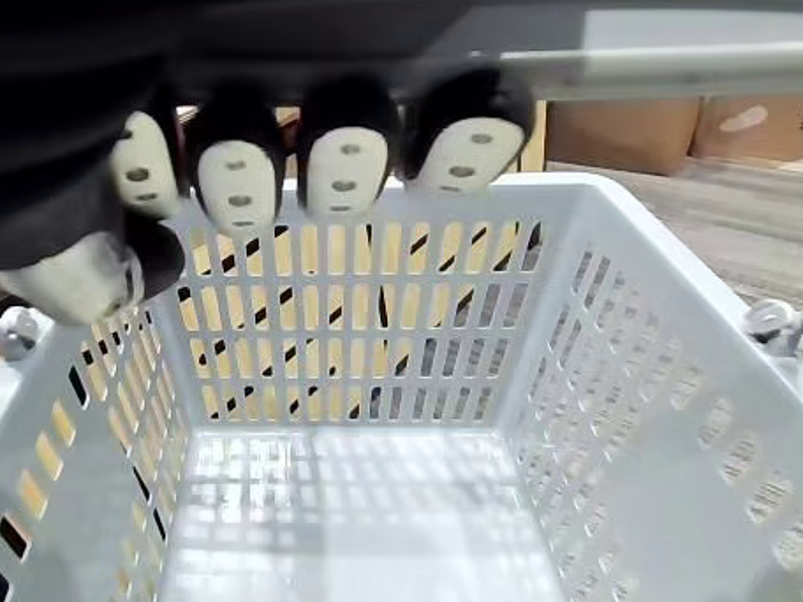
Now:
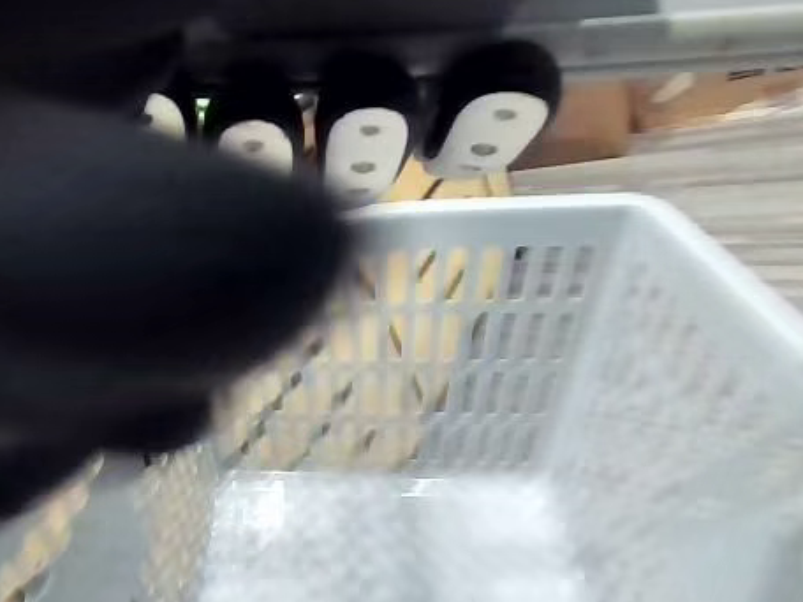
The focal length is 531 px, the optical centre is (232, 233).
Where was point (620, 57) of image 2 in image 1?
moved
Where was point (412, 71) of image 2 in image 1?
moved
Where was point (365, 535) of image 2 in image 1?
[282, 454]
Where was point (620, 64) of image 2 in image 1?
moved
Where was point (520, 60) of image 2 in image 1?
moved
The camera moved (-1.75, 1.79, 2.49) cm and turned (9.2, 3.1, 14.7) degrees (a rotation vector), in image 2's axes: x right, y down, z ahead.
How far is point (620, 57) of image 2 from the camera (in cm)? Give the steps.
In image 1: it moved, so can't triangulate
Estimated depth ≈ 8.2 cm
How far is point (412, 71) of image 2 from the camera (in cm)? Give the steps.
In image 1: it moved, so can't triangulate
Estimated depth ≈ 8.6 cm
